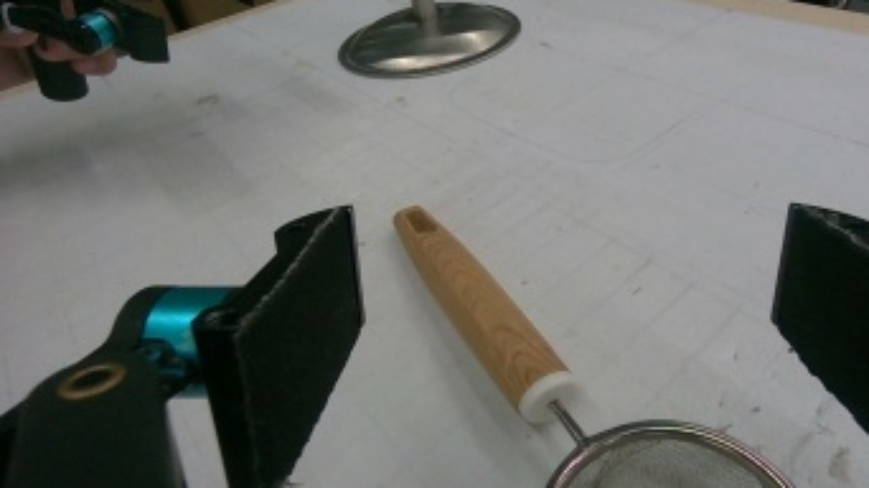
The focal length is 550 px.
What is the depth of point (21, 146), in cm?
38.7
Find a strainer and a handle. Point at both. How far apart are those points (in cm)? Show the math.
Strainer: pixel (654, 471), depth ≈ 15.5 cm
Handle: pixel (511, 349), depth ≈ 17.2 cm
Offset across the image ≈ 5.0 cm
Depth offset = 17.2 − 15.5 = 1.7 cm
Total distance = √(offset across the image² + depth offset²) = √(5.0² + 1.7²) = 5.3 cm
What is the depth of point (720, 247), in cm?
22.5
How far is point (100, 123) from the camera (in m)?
0.40
